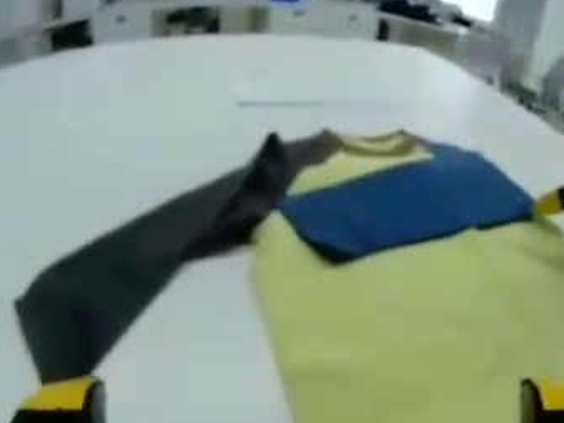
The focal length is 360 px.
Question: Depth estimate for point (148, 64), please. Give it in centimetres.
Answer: approximately 70.4 cm

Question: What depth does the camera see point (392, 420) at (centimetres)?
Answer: approximately 17.1 cm

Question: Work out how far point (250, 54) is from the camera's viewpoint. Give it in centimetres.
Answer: approximately 78.6 cm

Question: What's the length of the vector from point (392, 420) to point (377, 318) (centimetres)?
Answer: approximately 7.6 cm

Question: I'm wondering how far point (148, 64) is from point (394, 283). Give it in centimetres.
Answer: approximately 70.3 cm

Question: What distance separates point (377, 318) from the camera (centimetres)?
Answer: approximately 23.1 cm

